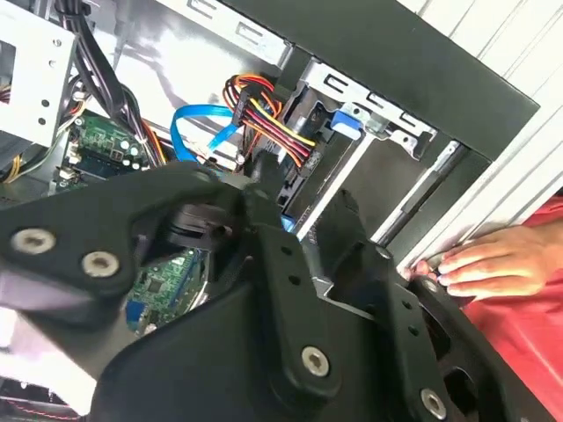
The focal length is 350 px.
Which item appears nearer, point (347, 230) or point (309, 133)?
point (347, 230)

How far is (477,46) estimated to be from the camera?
1.099 ft

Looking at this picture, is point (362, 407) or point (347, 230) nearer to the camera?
point (362, 407)

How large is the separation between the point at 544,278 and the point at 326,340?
468mm

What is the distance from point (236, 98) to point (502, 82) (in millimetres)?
139

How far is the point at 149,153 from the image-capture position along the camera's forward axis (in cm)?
28.1

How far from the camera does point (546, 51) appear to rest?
13.45 inches

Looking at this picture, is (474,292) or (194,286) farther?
(474,292)

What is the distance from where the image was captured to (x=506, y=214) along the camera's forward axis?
17.89 inches

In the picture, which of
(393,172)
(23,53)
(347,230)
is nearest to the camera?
(347,230)

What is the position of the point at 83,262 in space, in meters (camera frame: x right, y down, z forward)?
(-0.036, 0.010, 0.063)

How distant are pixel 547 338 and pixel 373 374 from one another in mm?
651

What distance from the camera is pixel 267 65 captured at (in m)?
0.320

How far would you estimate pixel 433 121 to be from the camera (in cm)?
18.0

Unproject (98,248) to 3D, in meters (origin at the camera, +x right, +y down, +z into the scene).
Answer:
(-0.035, 0.008, 0.067)

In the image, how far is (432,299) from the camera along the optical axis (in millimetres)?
108

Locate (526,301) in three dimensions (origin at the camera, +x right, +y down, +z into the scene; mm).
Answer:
(417, 157, 583)

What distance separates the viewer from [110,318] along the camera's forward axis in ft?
0.213

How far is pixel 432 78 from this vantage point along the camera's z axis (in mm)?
167

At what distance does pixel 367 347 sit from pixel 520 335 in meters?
0.673

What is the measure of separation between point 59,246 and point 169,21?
288 millimetres

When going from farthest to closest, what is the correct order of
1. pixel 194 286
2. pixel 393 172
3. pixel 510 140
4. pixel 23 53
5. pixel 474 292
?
pixel 474 292
pixel 194 286
pixel 393 172
pixel 510 140
pixel 23 53

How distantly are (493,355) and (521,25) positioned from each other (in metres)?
0.364
